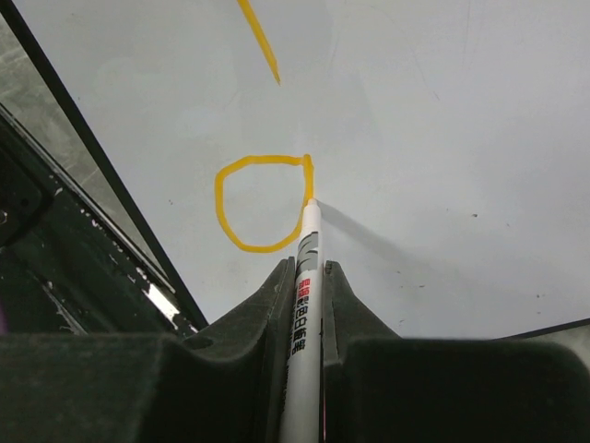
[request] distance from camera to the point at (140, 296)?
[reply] ~12.2 inches.
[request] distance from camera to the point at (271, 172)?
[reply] ~6.9 inches.
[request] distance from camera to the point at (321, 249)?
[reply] ~5.9 inches.
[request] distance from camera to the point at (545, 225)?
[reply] ~7.7 inches.
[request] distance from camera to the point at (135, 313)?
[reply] ~12.1 inches.
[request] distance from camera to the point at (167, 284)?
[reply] ~12.1 inches.
